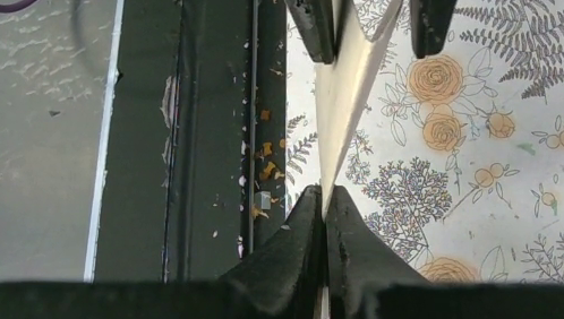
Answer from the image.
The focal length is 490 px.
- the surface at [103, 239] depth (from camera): 395 millimetres
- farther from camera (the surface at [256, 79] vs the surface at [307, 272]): The surface at [256, 79]
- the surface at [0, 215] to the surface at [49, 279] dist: 78 millimetres
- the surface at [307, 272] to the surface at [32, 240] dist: 394 millimetres
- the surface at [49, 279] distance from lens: 403 millimetres
